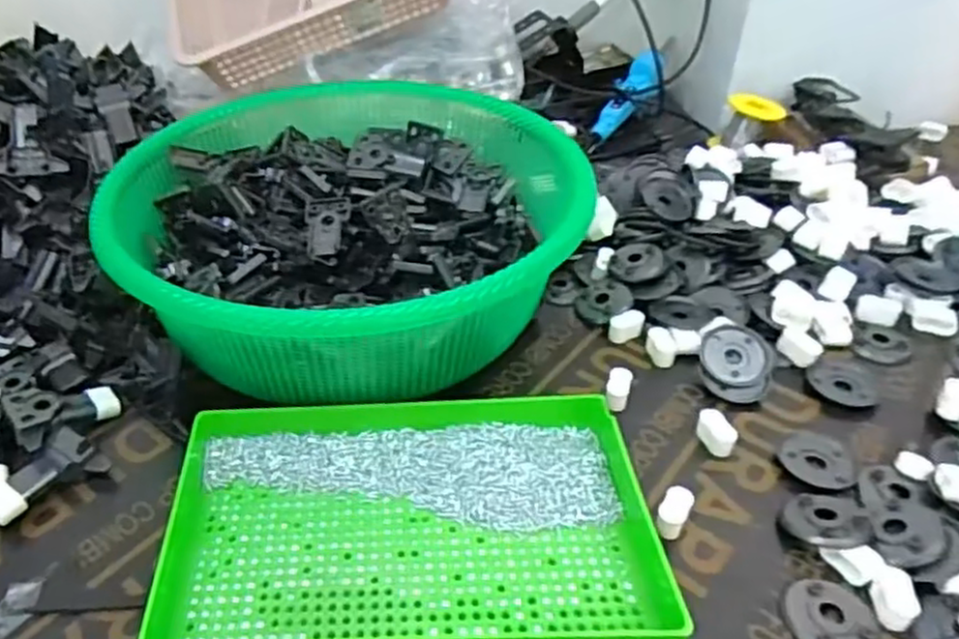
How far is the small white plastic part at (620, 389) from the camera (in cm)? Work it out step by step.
Edges: (624, 367), (613, 412)
Physical span: about 3.0 cm
Apparent span = sqrt((624 - 613)^2 + (412 - 367)^2) = 46 px
Focal length: about 730 px
Depth = focal length * physical span / apparent span = 730 * 3.0 / 46 = 47.6 cm
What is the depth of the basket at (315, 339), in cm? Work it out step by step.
Edges: (90, 229), (590, 229)
Physical span: about 37.4 cm
Apparent span = 590 - 90 = 500 px
Depth = focal length * physical span / apparent span = 730 * 37.4 / 500 = 54.6 cm
